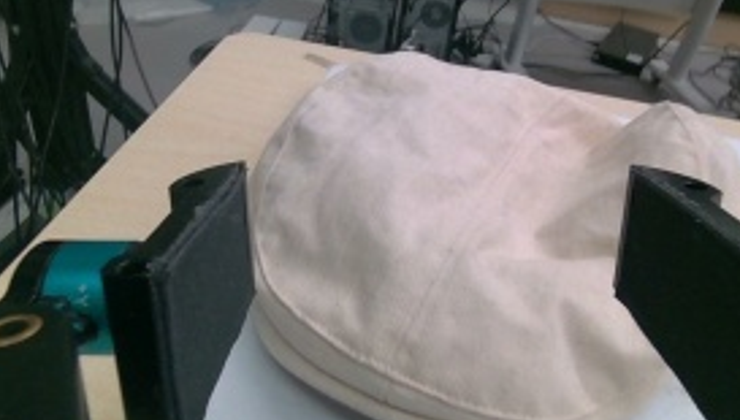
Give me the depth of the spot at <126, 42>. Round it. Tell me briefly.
About 182 centimeters.
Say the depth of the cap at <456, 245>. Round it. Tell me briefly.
20 centimeters.
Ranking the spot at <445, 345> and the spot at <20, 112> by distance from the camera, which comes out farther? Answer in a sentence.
The spot at <20, 112> is farther.
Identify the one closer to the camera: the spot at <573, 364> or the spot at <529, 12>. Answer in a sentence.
The spot at <573, 364> is in front.
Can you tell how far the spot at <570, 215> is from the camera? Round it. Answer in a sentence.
Its depth is about 25 centimeters.
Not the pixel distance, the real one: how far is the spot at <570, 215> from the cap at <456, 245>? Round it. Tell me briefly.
Looks like 7 centimeters.
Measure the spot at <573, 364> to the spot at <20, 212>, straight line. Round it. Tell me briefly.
About 117 centimeters.
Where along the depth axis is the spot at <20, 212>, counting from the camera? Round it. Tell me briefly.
Maybe 111 centimeters.
